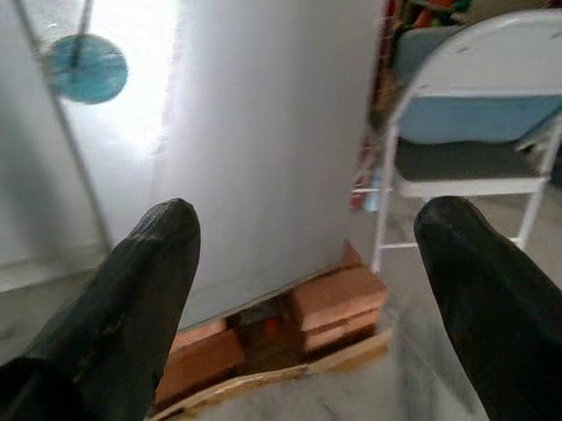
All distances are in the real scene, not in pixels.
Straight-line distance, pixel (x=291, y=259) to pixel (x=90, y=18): 19.7 inches.
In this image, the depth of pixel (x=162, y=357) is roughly 3.1 inches.
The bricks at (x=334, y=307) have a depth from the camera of 29.3 inches.
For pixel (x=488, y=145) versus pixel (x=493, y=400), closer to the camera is pixel (x=493, y=400).
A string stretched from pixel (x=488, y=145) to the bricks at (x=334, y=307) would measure 21.9 inches.
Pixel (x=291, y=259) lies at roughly 27.5 inches from the camera.
